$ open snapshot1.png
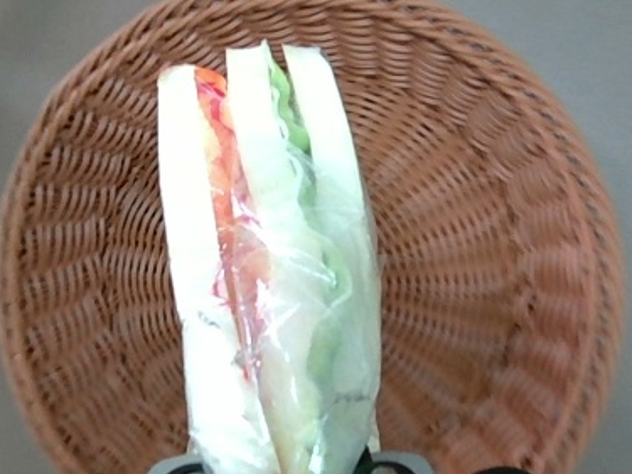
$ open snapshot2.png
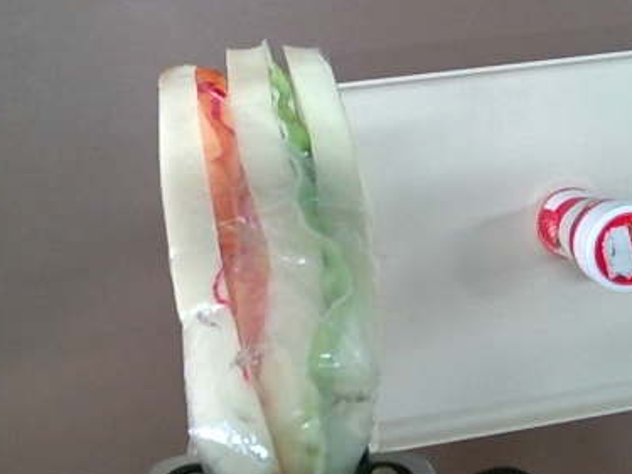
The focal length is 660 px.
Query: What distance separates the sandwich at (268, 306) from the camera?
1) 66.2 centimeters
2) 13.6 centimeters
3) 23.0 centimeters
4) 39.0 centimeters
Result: 2
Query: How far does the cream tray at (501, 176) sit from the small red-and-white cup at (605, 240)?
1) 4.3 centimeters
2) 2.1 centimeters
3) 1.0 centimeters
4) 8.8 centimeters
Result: 4
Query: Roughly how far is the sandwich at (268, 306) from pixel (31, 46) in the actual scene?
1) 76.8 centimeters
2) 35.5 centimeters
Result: 2
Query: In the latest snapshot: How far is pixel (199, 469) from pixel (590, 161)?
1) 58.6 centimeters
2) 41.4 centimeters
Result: 2
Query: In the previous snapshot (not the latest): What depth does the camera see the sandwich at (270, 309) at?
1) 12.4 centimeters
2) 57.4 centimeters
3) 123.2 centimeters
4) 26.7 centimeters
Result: 1
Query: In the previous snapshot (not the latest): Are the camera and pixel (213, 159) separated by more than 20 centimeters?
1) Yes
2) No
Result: 2
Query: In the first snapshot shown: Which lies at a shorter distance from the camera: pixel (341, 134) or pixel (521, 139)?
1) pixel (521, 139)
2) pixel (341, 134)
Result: 2
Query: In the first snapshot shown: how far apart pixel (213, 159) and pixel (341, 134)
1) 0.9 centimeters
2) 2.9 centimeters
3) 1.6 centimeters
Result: 2
